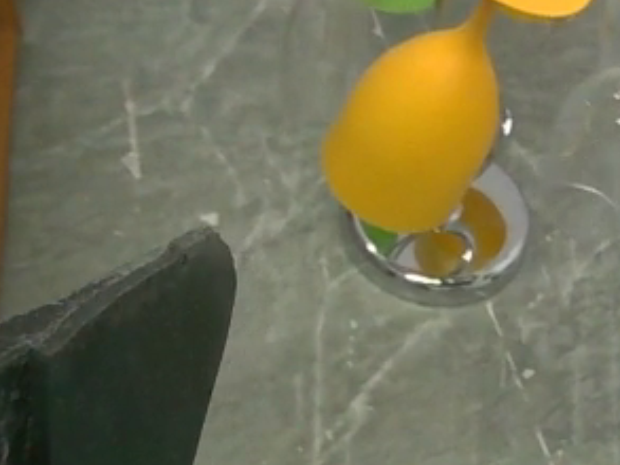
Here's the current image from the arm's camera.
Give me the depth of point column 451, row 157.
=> About 0.442 meters
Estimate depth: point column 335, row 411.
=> About 0.630 meters
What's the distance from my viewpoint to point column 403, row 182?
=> About 0.456 meters
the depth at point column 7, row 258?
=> About 0.688 meters
